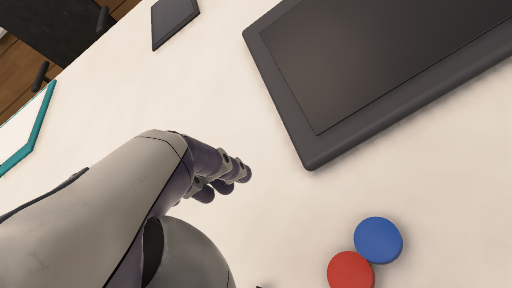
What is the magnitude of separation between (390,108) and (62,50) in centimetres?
204.4

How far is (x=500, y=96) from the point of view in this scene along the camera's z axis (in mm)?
279

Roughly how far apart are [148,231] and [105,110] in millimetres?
761

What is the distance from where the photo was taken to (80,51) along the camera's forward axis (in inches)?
72.23

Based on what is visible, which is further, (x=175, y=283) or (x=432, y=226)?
(x=432, y=226)

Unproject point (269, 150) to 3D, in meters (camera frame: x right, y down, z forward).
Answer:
(0.018, 0.009, 0.399)

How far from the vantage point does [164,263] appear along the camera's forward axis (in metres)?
0.090

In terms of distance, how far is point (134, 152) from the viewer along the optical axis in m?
0.112

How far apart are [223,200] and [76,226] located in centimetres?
33.1

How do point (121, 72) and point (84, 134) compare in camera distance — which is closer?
point (84, 134)

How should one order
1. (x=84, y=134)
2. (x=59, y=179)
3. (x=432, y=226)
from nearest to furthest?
(x=432, y=226)
(x=59, y=179)
(x=84, y=134)

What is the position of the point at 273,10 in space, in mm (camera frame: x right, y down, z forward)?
(31, -235, 532)

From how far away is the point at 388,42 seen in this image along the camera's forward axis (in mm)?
354

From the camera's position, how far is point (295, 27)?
46.7 cm

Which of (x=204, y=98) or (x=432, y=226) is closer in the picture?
(x=432, y=226)

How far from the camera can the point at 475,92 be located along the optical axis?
0.293m

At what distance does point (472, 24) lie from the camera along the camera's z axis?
30.7 centimetres

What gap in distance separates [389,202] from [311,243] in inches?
3.39

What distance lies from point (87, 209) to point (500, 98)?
341 millimetres

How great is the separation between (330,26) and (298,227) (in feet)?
0.919

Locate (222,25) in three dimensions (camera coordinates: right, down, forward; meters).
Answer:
(-0.072, -0.254, 0.648)

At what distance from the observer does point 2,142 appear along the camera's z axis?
1071mm

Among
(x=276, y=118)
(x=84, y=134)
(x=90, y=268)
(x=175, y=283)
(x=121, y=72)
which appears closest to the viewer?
(x=90, y=268)
